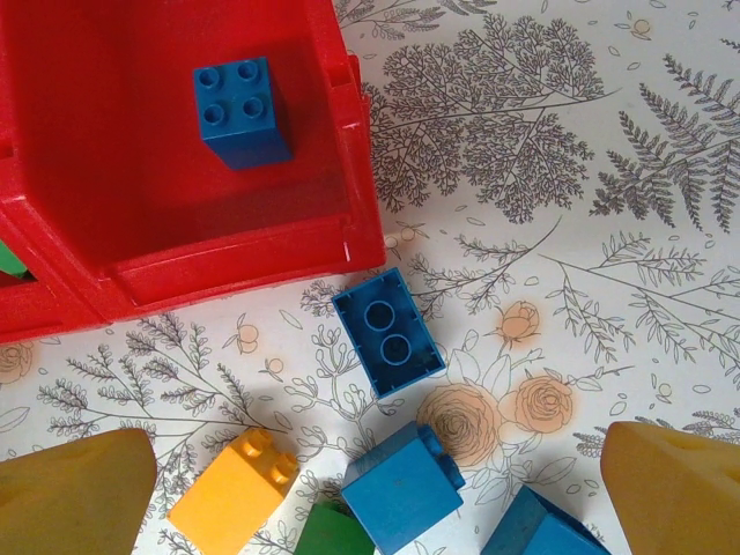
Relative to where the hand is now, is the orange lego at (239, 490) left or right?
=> Left, as far as I can tell.
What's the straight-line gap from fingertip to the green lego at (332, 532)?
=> The gap is 4.8 in.
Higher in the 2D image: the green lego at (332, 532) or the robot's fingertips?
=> In the 2D image, the robot's fingertips appear higher than the green lego at (332, 532).
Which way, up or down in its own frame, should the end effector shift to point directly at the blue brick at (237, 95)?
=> Go up.
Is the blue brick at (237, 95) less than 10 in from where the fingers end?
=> Yes
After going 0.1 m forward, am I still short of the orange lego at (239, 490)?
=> No
